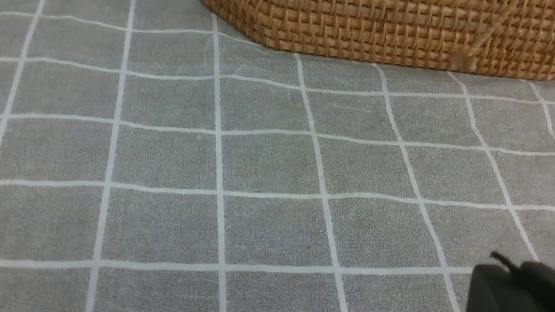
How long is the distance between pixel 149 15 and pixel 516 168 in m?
0.231

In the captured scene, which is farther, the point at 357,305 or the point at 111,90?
the point at 111,90

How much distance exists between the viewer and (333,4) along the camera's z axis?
315mm

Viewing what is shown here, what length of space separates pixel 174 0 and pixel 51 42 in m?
0.086

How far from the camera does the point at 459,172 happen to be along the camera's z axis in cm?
31.8

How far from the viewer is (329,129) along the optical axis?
319 mm

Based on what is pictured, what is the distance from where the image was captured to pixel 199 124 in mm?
301

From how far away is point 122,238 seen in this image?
0.242m

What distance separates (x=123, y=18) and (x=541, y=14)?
238 mm

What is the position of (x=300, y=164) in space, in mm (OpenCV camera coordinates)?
(12, 4, 296)

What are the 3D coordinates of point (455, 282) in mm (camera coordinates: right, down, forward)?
(79, 56, 263)

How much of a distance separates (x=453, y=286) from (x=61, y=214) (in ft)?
0.560

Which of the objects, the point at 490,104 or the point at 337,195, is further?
the point at 490,104

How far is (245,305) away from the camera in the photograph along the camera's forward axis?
0.760 feet

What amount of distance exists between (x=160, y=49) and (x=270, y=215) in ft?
0.421

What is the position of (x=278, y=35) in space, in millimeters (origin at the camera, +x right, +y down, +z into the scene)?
(0, -68, 335)

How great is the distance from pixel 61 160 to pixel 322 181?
0.122 meters

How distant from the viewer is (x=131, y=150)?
0.278m

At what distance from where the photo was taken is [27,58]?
0.307 metres

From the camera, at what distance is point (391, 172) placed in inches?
12.09
